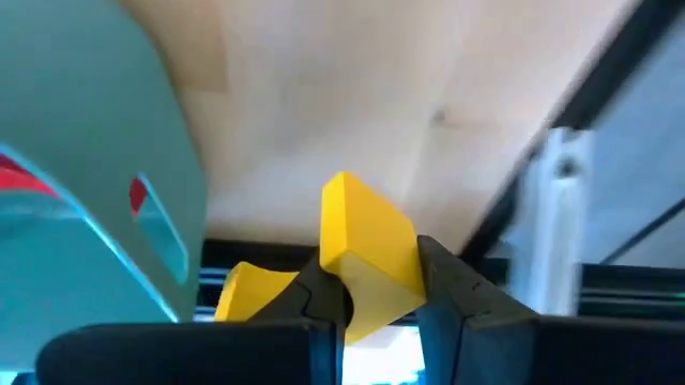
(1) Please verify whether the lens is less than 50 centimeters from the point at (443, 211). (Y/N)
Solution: Y
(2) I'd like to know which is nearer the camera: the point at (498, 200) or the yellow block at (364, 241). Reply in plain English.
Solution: In this photo, of the point at (498, 200) and the yellow block at (364, 241), the one closer to the camera is the yellow block at (364, 241).
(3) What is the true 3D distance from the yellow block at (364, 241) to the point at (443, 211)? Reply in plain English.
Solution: The straight-line distance between the yellow block at (364, 241) and the point at (443, 211) is 13.3 centimeters.
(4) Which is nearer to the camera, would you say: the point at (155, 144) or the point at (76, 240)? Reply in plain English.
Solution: Comparing the point at (155, 144) with the point at (76, 240), the nearer to the camera is the point at (155, 144).
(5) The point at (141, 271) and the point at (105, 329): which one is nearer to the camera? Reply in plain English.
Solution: Between the point at (141, 271) and the point at (105, 329), the lens is nearest to the point at (105, 329).
